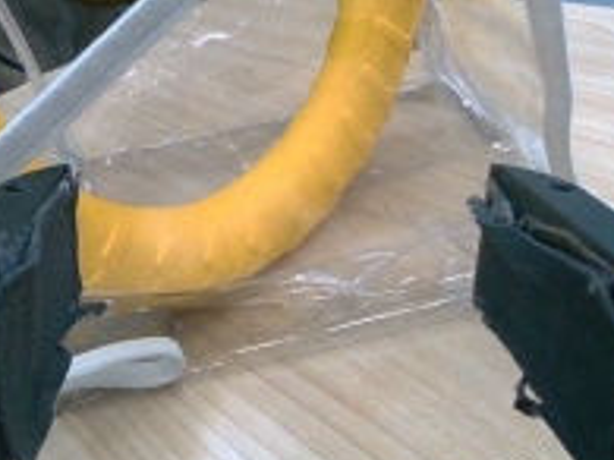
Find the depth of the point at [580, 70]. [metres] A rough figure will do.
The depth is 0.42 metres.
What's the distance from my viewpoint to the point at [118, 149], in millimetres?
Roughly 420 millimetres.
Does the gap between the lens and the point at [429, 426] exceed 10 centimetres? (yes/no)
yes
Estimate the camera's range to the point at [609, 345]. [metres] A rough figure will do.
Roughly 0.08 metres from the viewpoint.
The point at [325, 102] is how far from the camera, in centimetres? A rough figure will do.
About 29 centimetres.
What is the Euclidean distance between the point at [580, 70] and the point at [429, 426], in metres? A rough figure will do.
Roughly 0.27 metres.
